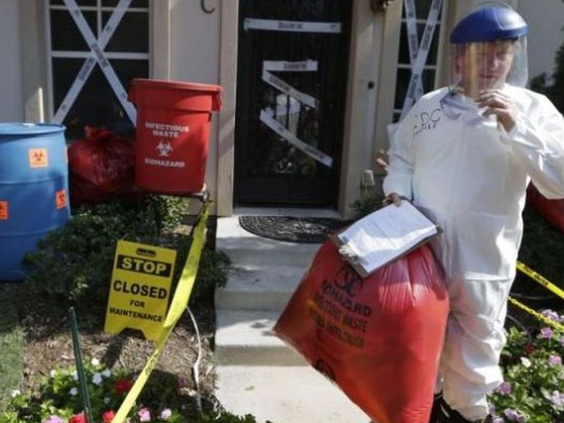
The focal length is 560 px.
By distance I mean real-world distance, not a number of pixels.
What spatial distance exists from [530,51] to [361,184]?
7.11 ft

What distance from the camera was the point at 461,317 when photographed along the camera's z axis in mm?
2171

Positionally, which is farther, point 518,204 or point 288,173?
point 288,173

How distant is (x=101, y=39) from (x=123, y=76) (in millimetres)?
391

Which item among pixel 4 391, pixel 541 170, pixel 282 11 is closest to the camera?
pixel 541 170

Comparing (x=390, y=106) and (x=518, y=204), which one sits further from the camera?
(x=390, y=106)

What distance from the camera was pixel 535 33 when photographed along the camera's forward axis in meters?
5.67

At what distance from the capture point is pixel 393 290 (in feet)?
6.51

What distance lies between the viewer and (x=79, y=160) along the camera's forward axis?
13.6ft

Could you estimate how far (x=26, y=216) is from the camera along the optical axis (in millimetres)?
3640

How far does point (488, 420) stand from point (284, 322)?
3.25 feet

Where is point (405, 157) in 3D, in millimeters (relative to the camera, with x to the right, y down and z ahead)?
(516, -229, 2391)

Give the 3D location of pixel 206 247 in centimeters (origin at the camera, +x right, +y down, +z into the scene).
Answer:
(-58, 27, 419)

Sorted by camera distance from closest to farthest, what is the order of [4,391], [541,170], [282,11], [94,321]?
[541,170] → [4,391] → [94,321] → [282,11]

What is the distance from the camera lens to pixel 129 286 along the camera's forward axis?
2910 millimetres

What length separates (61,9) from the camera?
4.97m

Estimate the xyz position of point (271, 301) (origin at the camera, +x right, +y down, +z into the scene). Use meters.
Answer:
(-0.08, 0.61, 3.75)

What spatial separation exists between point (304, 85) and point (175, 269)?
2760 millimetres

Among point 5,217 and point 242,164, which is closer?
point 5,217

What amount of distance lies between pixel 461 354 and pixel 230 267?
6.92 feet

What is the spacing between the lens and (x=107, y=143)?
4296mm

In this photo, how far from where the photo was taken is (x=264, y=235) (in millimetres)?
4791

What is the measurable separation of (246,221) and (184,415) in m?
2.80
